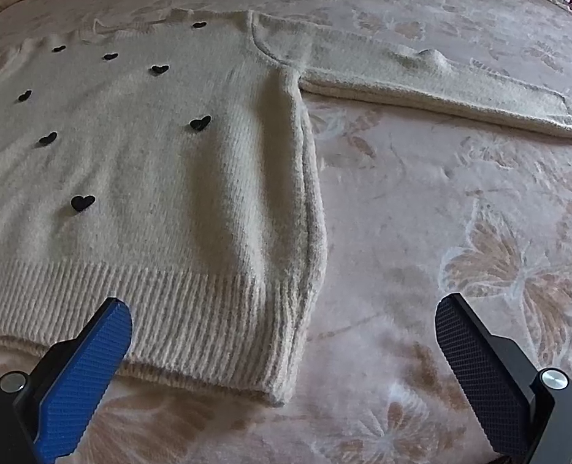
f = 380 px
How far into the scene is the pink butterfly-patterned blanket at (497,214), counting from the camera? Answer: The pink butterfly-patterned blanket at (497,214) lies at roughly 28.0cm from the camera.
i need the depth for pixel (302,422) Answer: The distance between the lens and pixel (302,422) is 19.1cm.
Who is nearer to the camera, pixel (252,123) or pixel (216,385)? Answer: In this photo, of pixel (252,123) and pixel (216,385), the one closer to the camera is pixel (216,385).
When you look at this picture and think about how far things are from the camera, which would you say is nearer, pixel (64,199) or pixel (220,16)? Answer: Depth-wise, of pixel (64,199) and pixel (220,16), the nearer is pixel (64,199).
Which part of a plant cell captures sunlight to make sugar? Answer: The chloroplast
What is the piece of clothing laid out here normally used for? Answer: It is worn on the upper body to keep a person warm.
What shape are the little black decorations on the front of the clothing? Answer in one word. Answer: Hearts
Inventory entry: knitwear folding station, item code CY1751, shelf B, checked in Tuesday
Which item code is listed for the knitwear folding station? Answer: The item code listed is CY1751.
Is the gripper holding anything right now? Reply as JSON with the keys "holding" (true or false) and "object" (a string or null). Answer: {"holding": false, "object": null}
